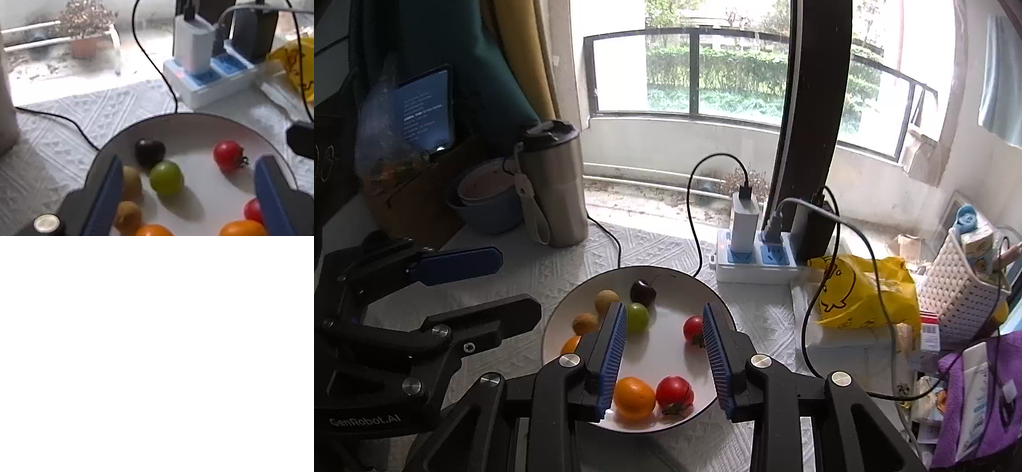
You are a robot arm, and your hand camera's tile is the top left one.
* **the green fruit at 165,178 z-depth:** 26 cm
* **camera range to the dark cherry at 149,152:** 28 cm
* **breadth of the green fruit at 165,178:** 3 cm
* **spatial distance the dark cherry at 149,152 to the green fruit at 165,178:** 3 cm
